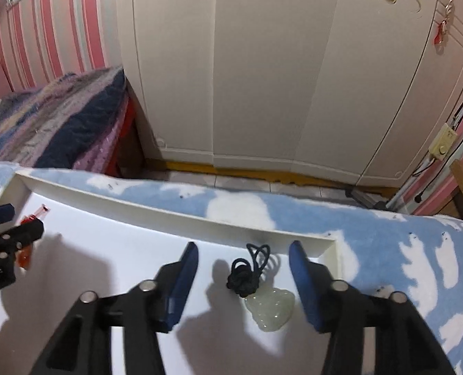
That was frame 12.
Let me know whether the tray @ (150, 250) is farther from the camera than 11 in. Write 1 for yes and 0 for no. 0
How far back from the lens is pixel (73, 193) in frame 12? Approx. 5.7 in.
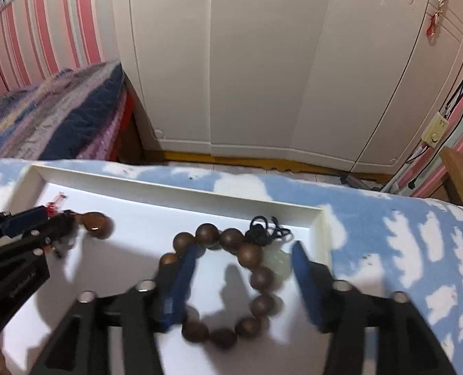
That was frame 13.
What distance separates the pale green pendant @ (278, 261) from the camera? Approx. 6.2 in.
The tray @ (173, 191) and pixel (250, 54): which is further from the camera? Pixel (250, 54).
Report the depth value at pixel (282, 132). Approx. 38.3 in.
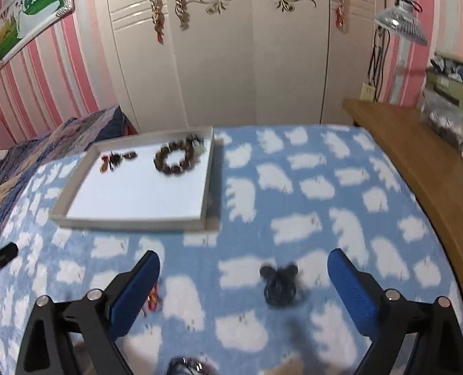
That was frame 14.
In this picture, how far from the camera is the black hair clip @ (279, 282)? Approx. 8.3 in.
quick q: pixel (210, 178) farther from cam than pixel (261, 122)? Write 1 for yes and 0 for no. 0
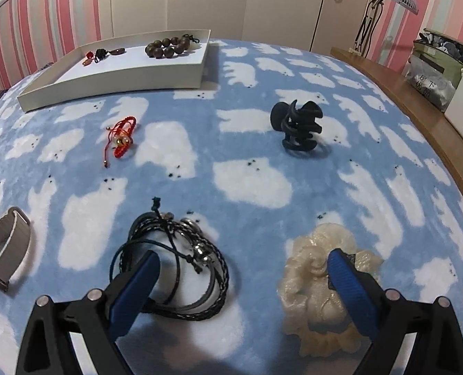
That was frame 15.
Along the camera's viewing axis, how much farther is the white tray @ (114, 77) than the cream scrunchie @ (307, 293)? Approx. 4.4 in.
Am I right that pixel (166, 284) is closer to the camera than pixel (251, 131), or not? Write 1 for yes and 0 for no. 1
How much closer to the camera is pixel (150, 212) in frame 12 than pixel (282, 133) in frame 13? 33.2 in.
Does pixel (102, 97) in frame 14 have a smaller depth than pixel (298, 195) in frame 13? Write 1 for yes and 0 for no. 0
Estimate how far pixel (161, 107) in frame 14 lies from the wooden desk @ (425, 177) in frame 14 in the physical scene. Approx. 48.3 in.
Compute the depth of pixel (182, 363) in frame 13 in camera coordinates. Approx. 4.5 in.
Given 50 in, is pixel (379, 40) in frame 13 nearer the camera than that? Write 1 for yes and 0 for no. 1
